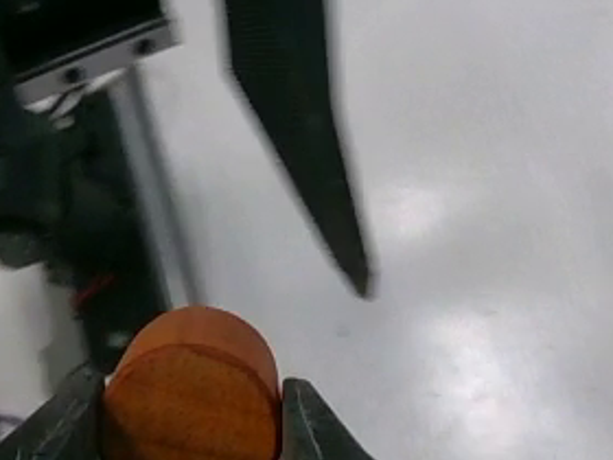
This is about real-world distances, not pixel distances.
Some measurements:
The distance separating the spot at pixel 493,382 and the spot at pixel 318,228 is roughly 11.1 inches.
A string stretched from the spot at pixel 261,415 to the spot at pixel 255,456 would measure 0.3 inches.
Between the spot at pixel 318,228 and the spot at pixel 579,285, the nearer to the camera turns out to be the spot at pixel 318,228.
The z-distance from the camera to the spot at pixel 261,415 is 5.2 inches.
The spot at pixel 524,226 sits 18.1 inches from the camera.
